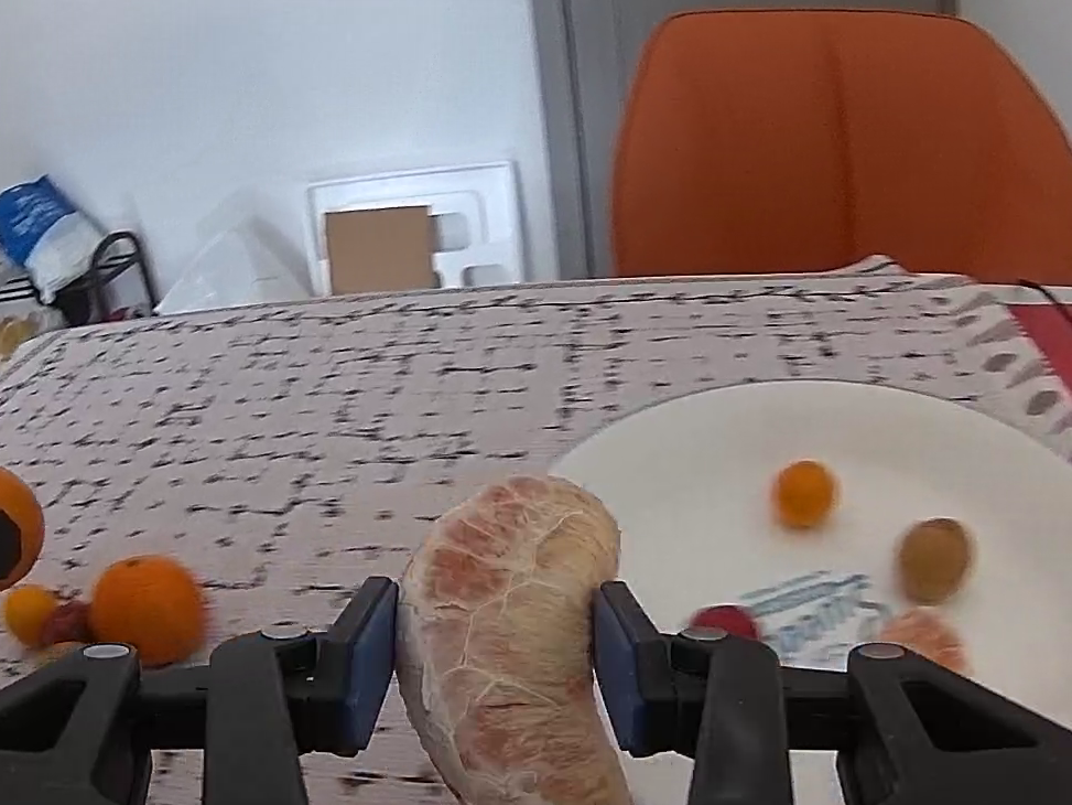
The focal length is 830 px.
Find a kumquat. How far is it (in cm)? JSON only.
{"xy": [804, 494], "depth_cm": 27.7}
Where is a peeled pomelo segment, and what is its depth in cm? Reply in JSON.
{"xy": [516, 643], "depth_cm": 12.1}
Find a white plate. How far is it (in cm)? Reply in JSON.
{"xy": [1061, 508], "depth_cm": 22.8}
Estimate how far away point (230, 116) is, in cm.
171.7
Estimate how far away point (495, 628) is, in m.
0.124
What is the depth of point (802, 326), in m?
0.420
